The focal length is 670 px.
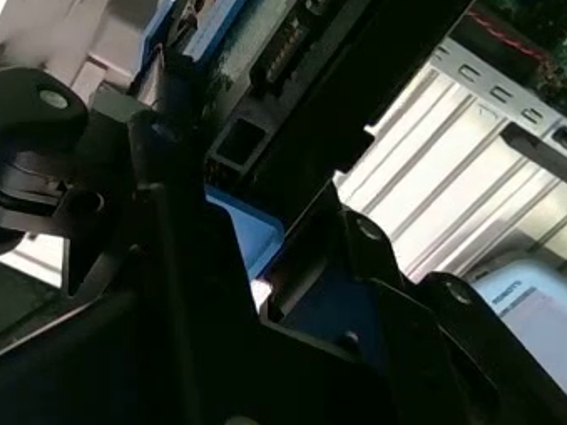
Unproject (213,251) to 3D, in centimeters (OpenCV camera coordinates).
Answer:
(-1.0, 0.5, 9.3)

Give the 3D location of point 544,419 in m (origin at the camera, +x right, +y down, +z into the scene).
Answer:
(0.040, 0.032, 0.111)

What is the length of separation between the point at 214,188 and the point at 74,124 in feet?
0.098

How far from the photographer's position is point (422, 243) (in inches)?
25.06

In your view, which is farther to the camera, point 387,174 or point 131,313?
point 387,174

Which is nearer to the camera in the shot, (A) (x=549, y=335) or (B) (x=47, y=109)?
(B) (x=47, y=109)

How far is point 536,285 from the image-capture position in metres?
0.627

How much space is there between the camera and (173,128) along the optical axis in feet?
0.392

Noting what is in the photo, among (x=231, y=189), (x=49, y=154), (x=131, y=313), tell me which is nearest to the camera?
(x=131, y=313)

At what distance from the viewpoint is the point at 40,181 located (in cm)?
10.7

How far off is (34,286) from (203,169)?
1680mm

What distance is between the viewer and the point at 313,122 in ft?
0.405

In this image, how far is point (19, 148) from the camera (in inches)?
3.87

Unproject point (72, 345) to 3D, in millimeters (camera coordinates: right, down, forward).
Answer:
(-24, 15, 76)

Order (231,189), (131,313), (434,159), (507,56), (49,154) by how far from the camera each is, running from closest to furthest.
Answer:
1. (131,313)
2. (49,154)
3. (231,189)
4. (507,56)
5. (434,159)

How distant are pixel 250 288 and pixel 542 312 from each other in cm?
62.3

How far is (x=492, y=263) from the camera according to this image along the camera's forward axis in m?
0.641

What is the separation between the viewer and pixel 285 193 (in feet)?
0.425

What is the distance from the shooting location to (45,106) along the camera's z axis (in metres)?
0.105

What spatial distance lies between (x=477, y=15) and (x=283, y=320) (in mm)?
249

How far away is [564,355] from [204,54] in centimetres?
65.0

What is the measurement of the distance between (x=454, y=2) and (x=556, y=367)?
67.3 centimetres

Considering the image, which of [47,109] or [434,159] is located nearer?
[47,109]
